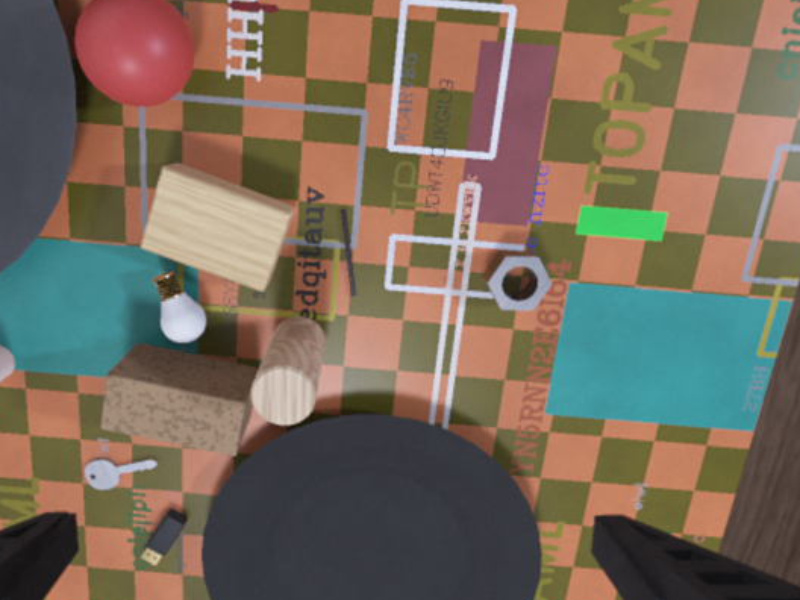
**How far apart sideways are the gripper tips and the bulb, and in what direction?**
left 9.4 cm

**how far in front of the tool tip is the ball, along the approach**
19.1 cm

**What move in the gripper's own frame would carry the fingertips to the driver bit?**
right 0.4 cm, up 2.1 cm, forward 25.0 cm

